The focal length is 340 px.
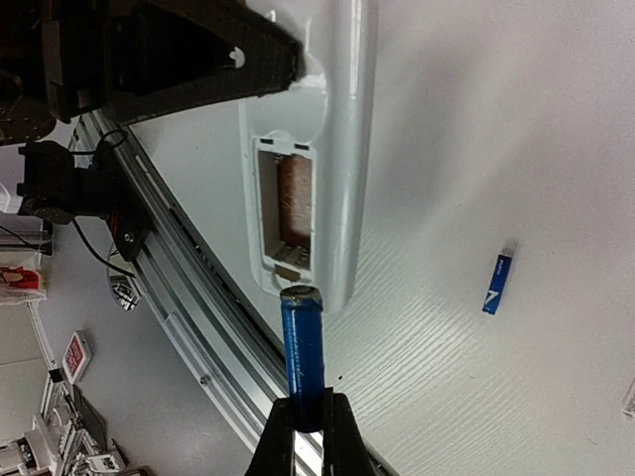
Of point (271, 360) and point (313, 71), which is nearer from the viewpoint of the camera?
point (313, 71)

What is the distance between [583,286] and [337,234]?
0.650 feet

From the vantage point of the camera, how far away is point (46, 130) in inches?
7.13

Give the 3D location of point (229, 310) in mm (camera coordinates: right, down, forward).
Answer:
(-81, 72, 330)

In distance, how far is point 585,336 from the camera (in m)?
0.184

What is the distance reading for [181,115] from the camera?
380 mm

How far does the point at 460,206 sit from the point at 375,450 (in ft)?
0.719

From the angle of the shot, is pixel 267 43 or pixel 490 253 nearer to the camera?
pixel 267 43

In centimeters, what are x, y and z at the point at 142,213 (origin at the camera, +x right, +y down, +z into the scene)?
(-20.7, -3.1, 38.6)

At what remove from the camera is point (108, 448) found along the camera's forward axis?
47.3cm

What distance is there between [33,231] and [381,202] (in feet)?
2.170

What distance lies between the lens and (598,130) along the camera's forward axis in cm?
17.9

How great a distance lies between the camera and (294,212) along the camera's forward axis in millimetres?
133

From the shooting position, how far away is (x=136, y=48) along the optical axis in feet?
0.337

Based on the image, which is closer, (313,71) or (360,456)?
(360,456)

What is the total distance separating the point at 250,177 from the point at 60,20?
100 mm

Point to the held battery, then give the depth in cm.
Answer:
[303, 342], 8.6 cm

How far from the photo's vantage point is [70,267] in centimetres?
51.2
